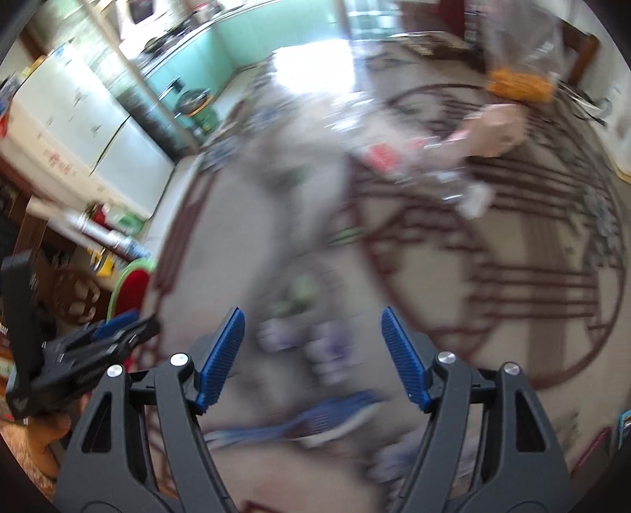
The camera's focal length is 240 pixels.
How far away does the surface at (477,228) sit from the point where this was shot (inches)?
7.6 inches
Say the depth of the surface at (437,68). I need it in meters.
0.307 meters
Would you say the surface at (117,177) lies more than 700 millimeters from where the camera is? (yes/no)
yes
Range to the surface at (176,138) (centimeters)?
150.0 centimeters
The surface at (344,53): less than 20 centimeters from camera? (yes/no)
no
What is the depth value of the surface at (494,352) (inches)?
5.8 inches
